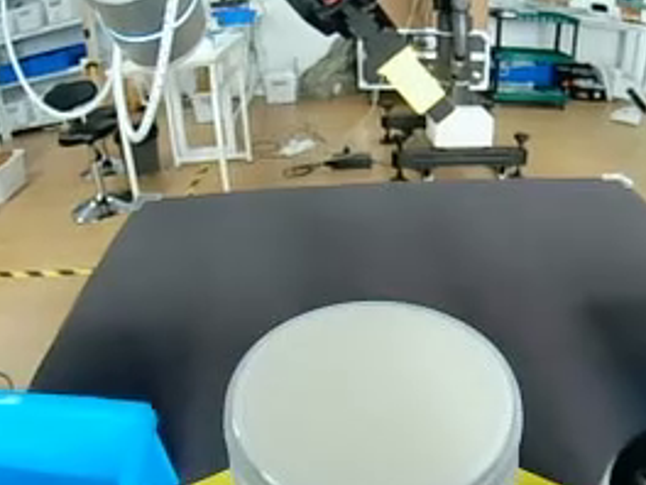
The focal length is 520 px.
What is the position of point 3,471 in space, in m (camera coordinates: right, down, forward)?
(-0.233, 0.154, 0.290)

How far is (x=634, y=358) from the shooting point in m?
0.359

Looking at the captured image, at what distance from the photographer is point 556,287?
454 millimetres

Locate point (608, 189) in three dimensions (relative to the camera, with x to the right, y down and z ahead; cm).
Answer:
(38.6, -7.8, 63.0)

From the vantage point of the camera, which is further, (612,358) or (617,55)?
(617,55)

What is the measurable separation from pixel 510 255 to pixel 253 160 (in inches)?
98.97

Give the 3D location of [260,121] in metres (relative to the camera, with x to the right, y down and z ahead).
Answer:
(-0.442, -0.835, 3.507)

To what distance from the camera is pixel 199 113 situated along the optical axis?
3.133 m

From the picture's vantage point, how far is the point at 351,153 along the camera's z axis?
9.433ft

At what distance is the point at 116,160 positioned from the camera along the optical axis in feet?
8.641

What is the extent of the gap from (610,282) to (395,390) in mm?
459

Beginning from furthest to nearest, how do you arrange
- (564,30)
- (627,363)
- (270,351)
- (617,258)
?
(564,30)
(617,258)
(627,363)
(270,351)

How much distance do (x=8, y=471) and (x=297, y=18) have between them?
409.1 cm

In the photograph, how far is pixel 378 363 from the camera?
8.5 cm

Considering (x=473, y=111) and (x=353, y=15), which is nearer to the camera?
(x=353, y=15)

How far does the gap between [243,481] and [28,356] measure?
1.811 m

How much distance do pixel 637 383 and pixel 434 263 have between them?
0.229 meters

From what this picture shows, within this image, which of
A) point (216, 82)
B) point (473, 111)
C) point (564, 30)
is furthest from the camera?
point (564, 30)

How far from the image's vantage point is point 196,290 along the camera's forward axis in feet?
1.588

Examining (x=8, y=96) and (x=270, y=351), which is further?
(x=8, y=96)

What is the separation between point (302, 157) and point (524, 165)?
122.3 cm

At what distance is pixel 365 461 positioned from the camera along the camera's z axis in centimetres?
7.2

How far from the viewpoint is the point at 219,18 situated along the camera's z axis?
2841mm
